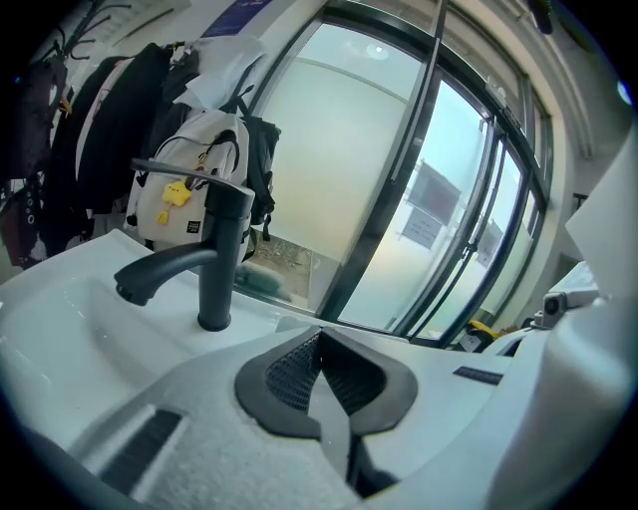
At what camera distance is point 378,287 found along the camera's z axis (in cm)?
111.3

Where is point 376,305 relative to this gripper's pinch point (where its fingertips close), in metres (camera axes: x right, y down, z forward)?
(0.471, 0.384, 1.066)

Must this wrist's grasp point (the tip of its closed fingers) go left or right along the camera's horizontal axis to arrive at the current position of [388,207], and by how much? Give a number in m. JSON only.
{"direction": "right", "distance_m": 0.429}

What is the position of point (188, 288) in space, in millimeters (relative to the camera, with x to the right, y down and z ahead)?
(-207, 56, 193)

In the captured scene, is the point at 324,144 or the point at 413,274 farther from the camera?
the point at 413,274

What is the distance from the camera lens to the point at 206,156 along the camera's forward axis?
32.5 cm

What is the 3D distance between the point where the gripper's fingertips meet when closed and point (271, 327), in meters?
0.133

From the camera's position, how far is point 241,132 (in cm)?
35.7

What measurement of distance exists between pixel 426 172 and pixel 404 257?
624 mm

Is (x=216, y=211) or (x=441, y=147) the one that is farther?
(x=441, y=147)

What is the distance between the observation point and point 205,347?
0.458 feet

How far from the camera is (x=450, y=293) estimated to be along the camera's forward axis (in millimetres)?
1141

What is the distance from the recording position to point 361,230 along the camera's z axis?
3.102 feet

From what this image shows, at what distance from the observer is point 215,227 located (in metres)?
0.121

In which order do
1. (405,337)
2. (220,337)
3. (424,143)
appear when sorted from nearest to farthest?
(220,337)
(424,143)
(405,337)

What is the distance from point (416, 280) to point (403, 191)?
72.0 centimetres

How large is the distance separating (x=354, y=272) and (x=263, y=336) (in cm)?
90.0

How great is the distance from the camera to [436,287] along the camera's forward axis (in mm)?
1075

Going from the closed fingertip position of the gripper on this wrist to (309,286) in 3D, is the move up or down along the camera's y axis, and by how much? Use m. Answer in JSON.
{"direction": "down", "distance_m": 0.203}

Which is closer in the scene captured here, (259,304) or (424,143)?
(259,304)

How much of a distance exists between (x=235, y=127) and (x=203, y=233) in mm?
411

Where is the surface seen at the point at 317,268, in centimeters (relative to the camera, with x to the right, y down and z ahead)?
(-1.1, 10.9, 106.2)

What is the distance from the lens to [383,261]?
1037mm

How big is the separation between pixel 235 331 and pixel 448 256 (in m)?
1.420

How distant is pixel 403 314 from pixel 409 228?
2.632 ft

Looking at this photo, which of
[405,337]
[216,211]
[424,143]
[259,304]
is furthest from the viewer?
[405,337]

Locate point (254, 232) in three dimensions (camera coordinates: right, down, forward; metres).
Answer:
(-0.237, -0.076, 0.527)
